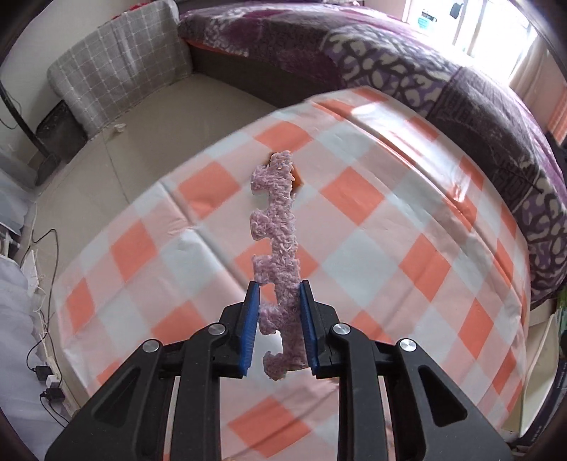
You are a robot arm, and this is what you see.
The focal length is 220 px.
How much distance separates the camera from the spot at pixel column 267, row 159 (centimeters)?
Around 23.9 cm.
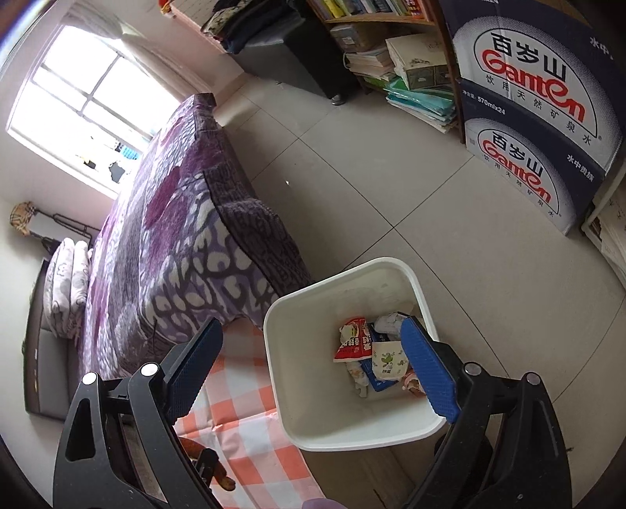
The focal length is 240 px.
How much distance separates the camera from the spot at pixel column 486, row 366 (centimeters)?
Around 35.7 cm.
